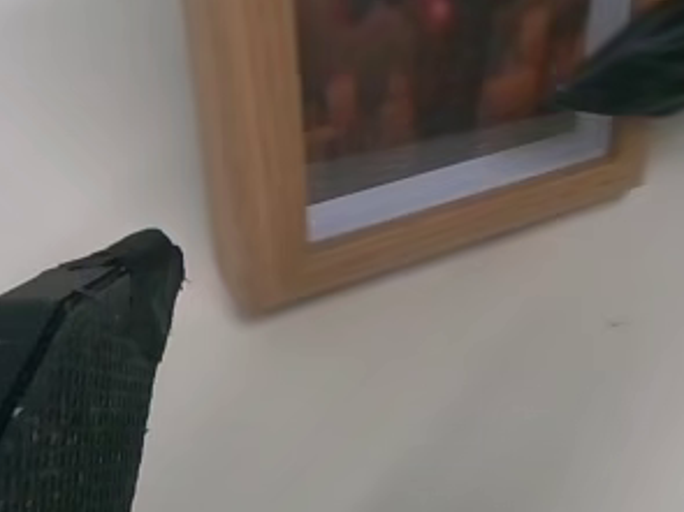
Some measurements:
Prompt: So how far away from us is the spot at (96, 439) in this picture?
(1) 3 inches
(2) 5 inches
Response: (1) 3 inches

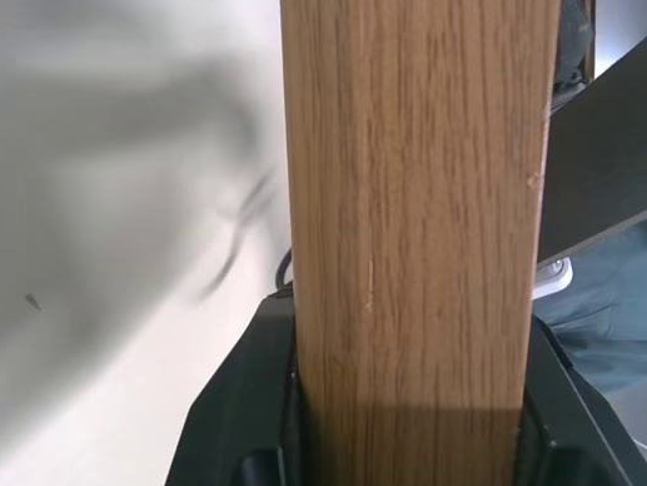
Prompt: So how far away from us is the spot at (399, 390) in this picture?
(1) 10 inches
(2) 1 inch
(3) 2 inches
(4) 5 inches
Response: (3) 2 inches

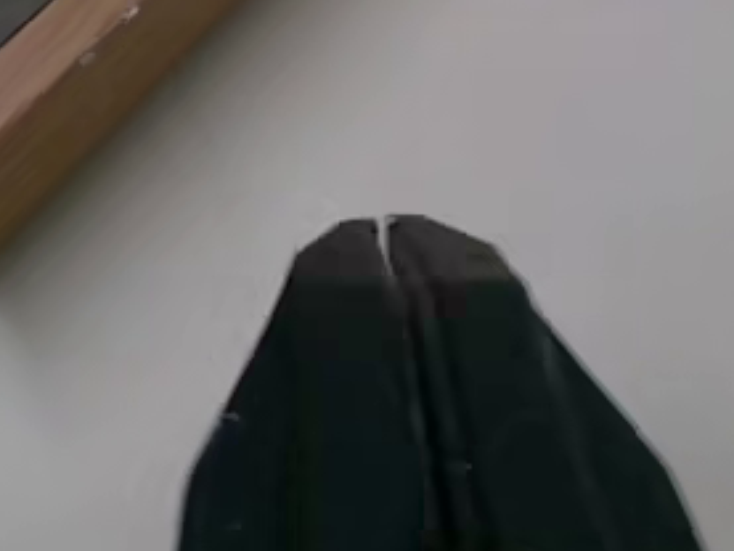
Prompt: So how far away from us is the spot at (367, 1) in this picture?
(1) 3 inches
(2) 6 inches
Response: (2) 6 inches

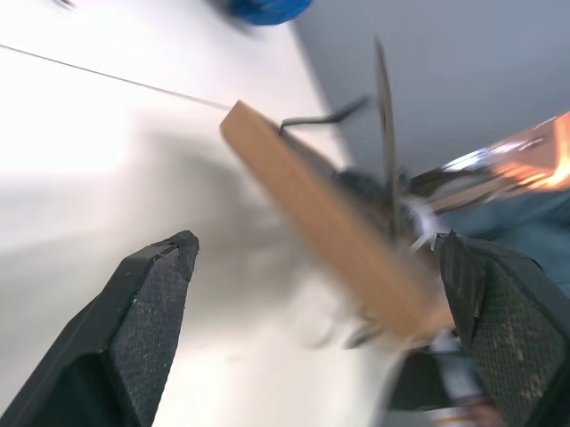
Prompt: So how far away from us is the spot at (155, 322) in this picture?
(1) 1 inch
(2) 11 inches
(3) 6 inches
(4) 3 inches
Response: (4) 3 inches

